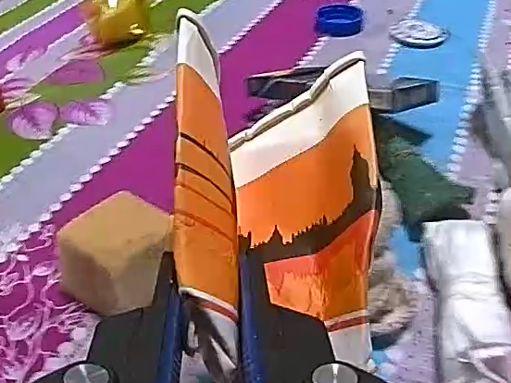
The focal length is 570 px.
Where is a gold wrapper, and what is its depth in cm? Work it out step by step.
Position in the image: (116, 11)
Opposite edges: (83, 9), (149, 9)
Size in pixels = 149 − 83 = 66 px
Actual size ≈ 5.6 cm
Depth = focal length × actual size ÷ size in pixels = 570 × 5.6 ÷ 66 = 48.4 cm
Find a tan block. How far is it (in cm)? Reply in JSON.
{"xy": [110, 250], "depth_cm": 22.4}
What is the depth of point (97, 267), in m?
0.22
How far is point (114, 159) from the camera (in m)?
0.33
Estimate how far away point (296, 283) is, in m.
0.12
